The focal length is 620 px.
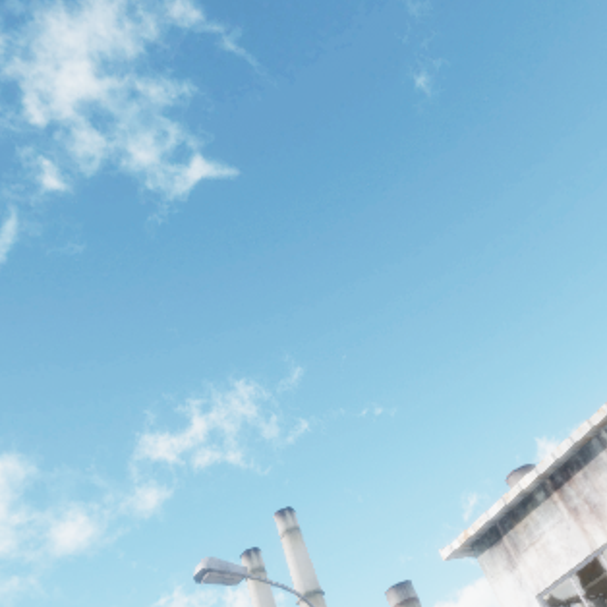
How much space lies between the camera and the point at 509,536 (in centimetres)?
1348

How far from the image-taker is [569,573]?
12.2m

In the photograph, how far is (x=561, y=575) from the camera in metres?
12.2

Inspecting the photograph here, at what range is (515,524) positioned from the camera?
13421 mm

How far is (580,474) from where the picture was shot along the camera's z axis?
12307 mm

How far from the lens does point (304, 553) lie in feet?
180

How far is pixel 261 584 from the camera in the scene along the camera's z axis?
193 ft

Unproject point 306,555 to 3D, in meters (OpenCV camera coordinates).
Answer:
(0.53, 22.85, 54.74)

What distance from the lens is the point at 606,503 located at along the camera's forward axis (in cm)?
1167

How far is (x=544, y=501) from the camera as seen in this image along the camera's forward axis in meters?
12.9
